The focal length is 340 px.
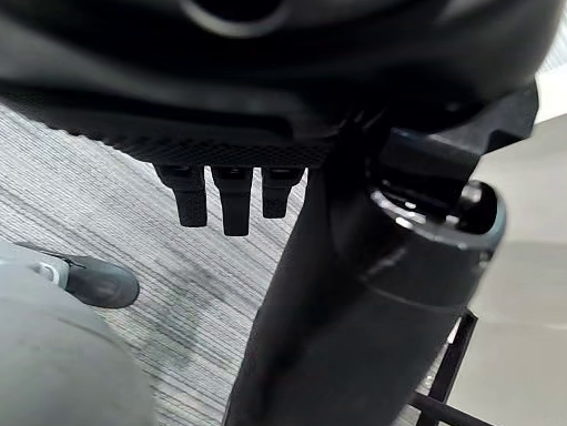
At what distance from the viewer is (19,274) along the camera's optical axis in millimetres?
197

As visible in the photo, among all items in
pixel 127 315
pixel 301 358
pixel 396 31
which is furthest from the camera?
pixel 127 315

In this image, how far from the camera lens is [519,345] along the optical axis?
2.181 feet

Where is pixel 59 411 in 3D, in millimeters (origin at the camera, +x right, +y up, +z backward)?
(-47, -41, -67)

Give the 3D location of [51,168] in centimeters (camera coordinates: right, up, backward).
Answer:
(-34.7, 6.7, -49.7)

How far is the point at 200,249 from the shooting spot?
1.844 feet

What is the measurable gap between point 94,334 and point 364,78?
11.0 cm

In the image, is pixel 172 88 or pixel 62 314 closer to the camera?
pixel 172 88

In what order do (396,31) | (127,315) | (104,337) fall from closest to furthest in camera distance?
(396,31) → (104,337) → (127,315)

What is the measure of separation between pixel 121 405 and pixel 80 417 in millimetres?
21

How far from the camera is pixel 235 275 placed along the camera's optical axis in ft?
1.91

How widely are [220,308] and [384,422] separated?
0.52 meters

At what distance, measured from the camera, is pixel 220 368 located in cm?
55.6

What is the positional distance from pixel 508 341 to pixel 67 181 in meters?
0.86

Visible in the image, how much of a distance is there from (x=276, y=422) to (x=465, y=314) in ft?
2.79

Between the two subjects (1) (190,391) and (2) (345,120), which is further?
(1) (190,391)

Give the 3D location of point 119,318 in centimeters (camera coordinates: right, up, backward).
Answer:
(-25.4, -16.4, -50.6)

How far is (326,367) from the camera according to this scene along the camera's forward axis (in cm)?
7.0

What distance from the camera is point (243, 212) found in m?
0.16

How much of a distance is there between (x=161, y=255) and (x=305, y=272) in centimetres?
51.4

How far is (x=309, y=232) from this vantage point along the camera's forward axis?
2.67 inches

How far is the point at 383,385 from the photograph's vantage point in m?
0.07

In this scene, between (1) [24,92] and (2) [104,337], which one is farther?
(2) [104,337]
